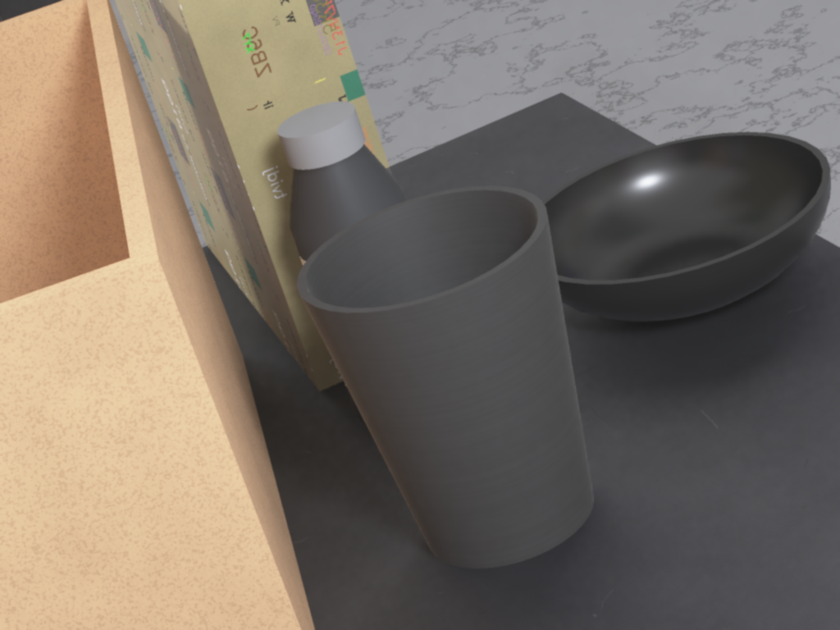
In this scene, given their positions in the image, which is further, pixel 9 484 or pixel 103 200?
pixel 103 200

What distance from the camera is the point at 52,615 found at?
67.0 cm

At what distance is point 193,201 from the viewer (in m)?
1.078

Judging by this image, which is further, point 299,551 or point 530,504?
point 299,551

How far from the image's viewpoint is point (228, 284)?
105.0 cm

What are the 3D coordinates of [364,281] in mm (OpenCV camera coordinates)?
(-19, -11, 785)

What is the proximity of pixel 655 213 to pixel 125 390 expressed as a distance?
0.359 m

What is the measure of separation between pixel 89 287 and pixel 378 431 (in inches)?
5.94

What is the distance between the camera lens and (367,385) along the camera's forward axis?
740 millimetres

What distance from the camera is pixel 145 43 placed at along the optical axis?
3.293 ft

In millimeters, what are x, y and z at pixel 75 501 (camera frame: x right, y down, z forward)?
(-98, 53, 657)

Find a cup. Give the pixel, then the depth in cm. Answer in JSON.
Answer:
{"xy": [460, 367], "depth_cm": 72.5}

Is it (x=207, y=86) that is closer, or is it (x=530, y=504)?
(x=530, y=504)

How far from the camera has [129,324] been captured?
2.099 feet

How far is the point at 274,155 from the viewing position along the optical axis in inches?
34.82

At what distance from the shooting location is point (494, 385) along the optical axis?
0.731m

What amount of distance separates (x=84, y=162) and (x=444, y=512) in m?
0.251

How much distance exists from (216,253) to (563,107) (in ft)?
0.611
